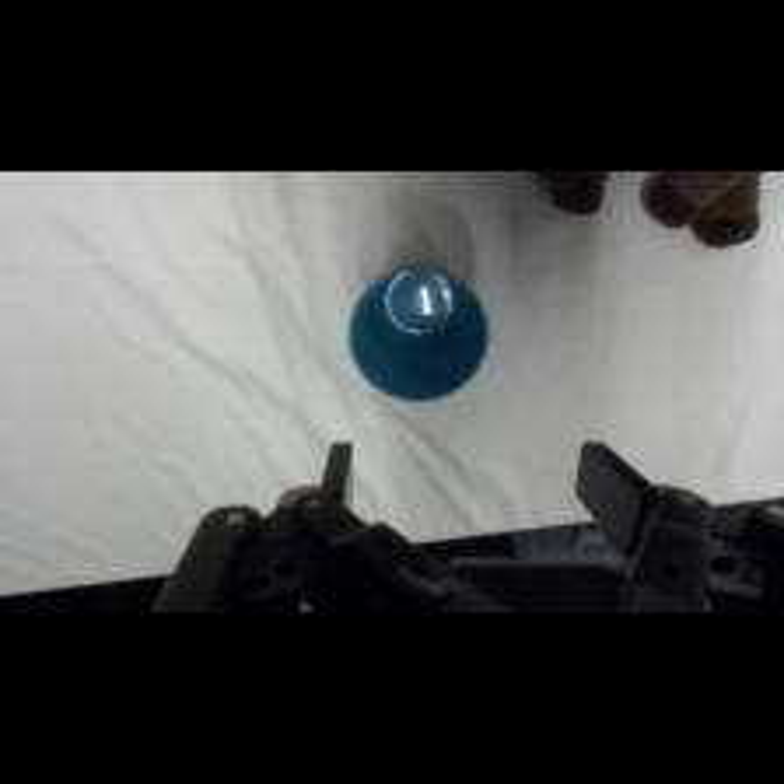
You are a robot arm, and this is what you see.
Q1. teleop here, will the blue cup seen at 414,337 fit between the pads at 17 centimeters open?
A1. yep

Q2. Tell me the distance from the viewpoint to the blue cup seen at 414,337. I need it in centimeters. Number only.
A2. 31.4

